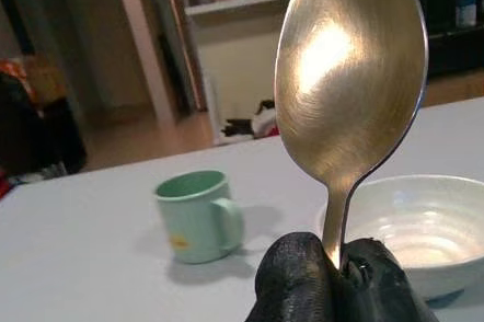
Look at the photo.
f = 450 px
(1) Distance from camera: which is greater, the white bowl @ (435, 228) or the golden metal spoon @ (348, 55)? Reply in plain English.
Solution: Probably the white bowl.
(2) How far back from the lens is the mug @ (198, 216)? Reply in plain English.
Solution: Maybe 0.441 m.
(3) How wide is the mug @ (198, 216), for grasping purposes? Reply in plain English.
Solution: About 0.074 m across.
